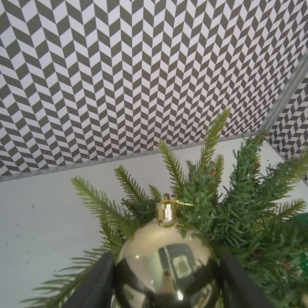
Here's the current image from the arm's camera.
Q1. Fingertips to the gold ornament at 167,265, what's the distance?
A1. roughly 0.017 m

